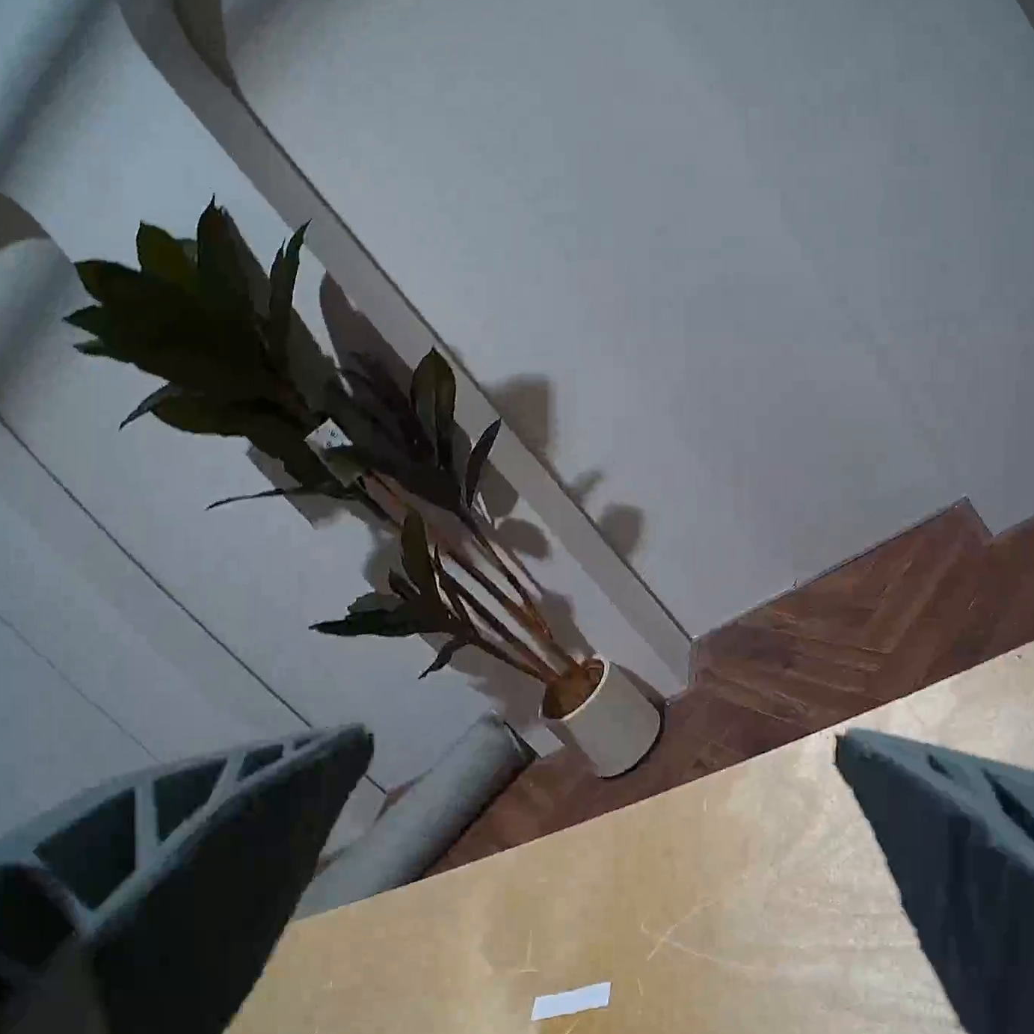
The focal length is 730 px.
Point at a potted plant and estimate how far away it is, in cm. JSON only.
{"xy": [197, 316], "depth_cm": 126.4}
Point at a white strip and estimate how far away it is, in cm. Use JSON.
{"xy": [596, 996], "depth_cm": 29.6}
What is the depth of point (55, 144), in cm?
138.5
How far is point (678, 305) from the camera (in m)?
1.576
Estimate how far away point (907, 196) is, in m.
1.243
